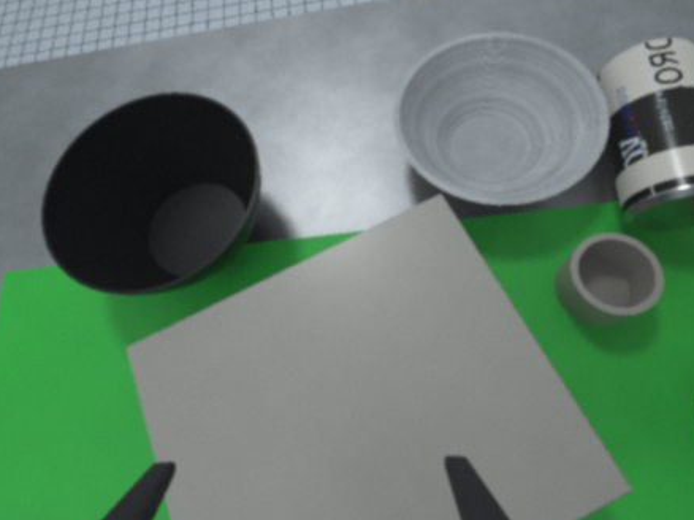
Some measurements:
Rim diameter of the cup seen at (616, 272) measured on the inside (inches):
2
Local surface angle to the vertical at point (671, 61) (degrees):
87
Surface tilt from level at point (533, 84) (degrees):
46
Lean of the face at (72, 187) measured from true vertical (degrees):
17
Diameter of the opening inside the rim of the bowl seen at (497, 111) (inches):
6
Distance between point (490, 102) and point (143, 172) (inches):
11
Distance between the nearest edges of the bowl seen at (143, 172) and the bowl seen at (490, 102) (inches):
4
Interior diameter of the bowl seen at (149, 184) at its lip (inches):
6
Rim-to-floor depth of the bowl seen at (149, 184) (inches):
3
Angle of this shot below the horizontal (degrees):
70
